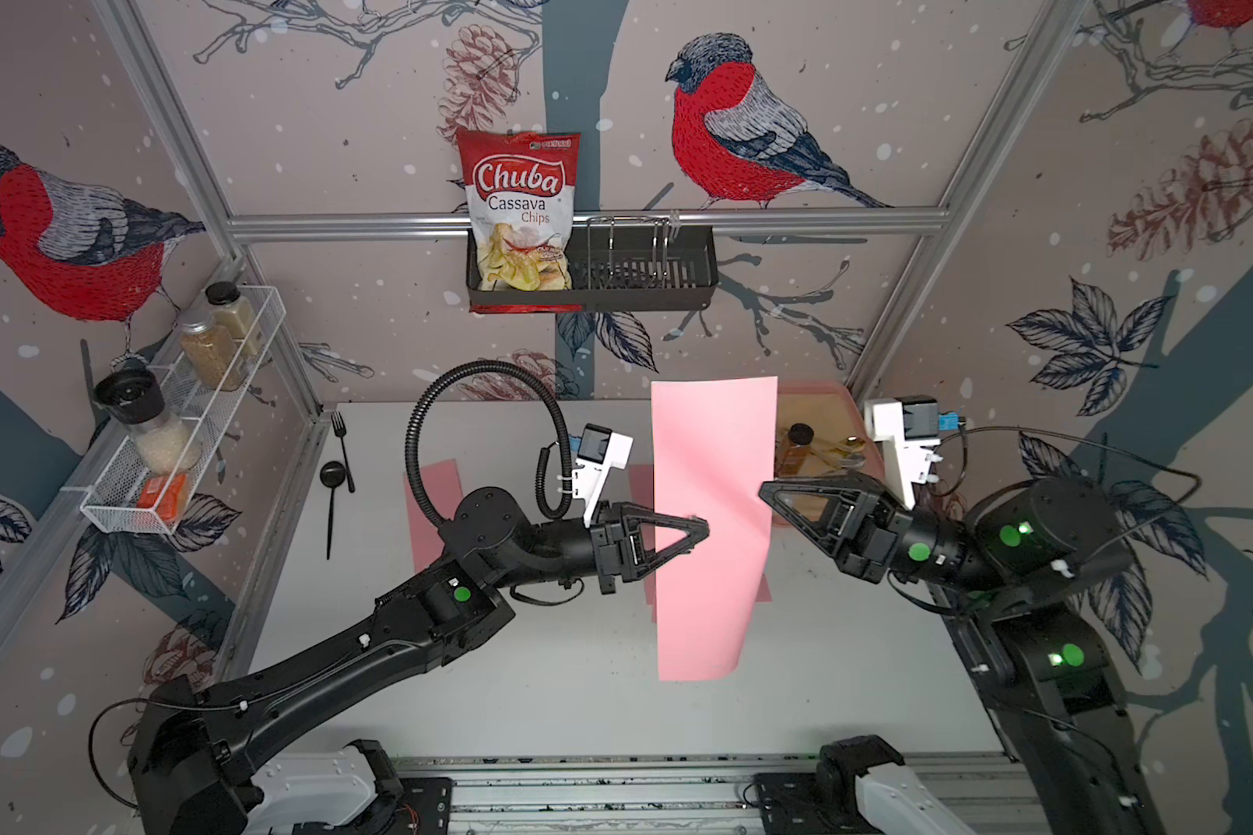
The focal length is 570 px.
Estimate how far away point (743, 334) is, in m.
1.180
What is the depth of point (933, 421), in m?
0.440
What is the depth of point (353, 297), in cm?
109.4
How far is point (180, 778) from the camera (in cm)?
38.6
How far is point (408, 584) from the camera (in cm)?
54.7
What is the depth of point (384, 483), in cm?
110.1
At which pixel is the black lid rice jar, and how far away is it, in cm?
(165, 446), 68.9 cm
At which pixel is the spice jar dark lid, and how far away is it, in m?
(235, 317), 0.823 m
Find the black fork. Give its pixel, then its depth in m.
(341, 429), 1.189 m
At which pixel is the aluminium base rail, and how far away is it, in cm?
(574, 804), 76.3 cm
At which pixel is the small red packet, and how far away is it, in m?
(166, 498), 0.665 m
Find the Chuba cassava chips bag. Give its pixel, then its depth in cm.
(521, 188), 83.1 cm
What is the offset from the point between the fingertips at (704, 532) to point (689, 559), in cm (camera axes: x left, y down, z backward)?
1.3, 2.6, -0.4
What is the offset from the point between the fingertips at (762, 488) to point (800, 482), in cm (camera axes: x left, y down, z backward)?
-2.8, -0.6, 1.4
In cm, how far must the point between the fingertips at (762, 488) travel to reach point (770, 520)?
3.3
